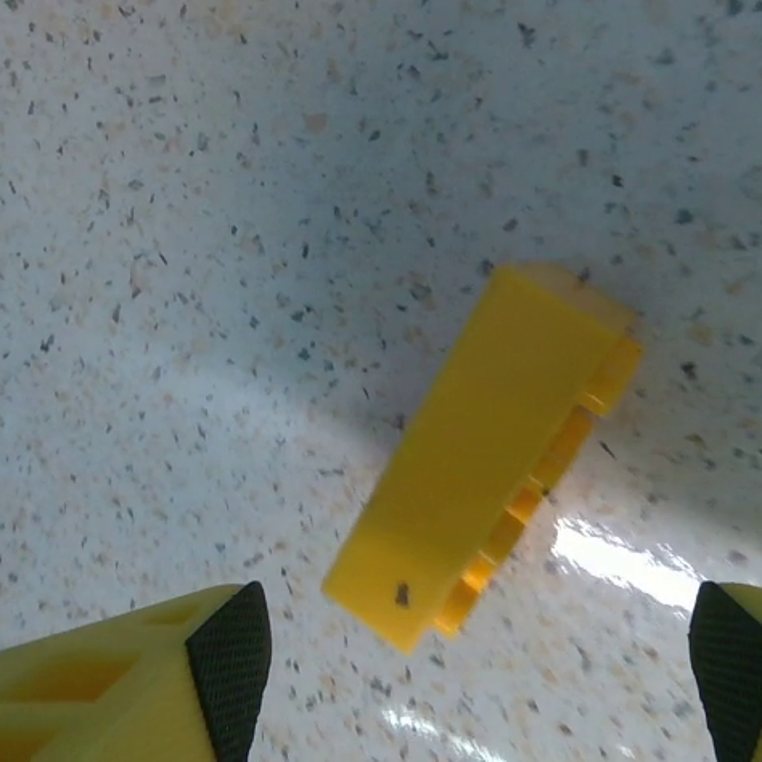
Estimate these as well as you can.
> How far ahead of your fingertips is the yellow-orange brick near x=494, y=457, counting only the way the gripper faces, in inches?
0.4 inches
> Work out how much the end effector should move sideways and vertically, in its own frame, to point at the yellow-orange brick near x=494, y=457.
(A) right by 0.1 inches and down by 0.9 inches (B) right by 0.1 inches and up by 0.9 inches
B
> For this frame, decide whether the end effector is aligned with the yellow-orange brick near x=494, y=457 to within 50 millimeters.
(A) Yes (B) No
A
